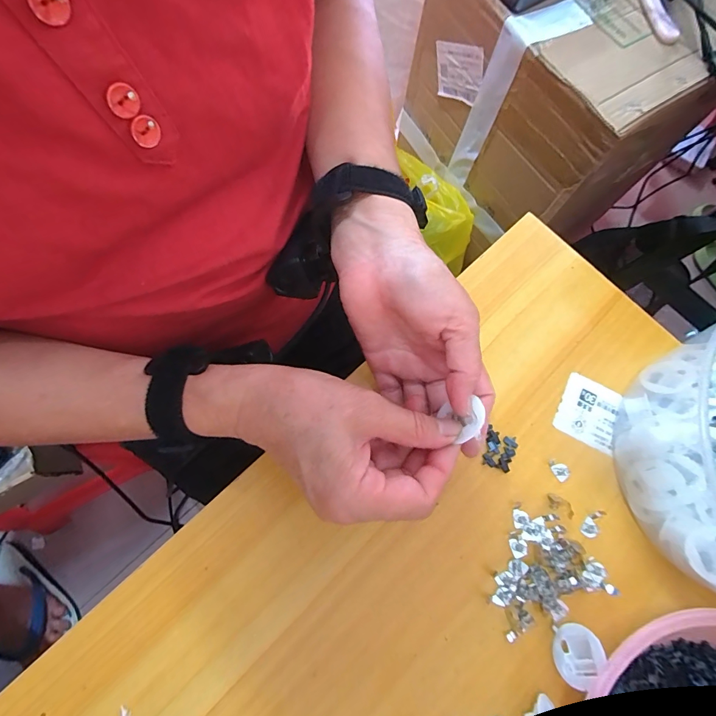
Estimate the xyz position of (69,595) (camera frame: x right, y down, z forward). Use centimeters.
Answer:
(-51.3, 42.2, 67.8)

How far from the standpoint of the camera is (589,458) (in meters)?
0.286

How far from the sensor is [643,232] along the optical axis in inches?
21.15

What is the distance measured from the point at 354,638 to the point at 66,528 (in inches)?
29.07

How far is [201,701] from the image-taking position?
0.774 ft

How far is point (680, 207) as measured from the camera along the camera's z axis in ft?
3.177

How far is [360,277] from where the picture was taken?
222 mm

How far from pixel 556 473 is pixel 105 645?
0.326 metres

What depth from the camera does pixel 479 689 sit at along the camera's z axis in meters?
0.245

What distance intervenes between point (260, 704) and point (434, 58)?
753mm

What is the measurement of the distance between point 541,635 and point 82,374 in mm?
328

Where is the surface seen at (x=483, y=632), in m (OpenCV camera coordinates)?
(0.083, 0.182, 0.253)

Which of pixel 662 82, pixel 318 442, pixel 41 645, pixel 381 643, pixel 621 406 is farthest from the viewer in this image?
pixel 41 645

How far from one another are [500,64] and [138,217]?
494 mm

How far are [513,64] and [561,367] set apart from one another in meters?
0.387

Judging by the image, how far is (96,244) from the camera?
0.194 metres

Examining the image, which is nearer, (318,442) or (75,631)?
(318,442)

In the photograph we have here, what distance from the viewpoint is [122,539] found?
727 mm

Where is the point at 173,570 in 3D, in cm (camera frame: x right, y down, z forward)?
(-12.3, 14.2, 25.4)

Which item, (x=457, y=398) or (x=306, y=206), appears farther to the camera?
(x=306, y=206)

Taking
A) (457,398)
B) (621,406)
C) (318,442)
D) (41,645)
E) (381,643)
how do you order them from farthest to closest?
1. (41,645)
2. (621,406)
3. (381,643)
4. (457,398)
5. (318,442)

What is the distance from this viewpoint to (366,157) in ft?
0.762

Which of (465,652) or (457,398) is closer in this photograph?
(457,398)
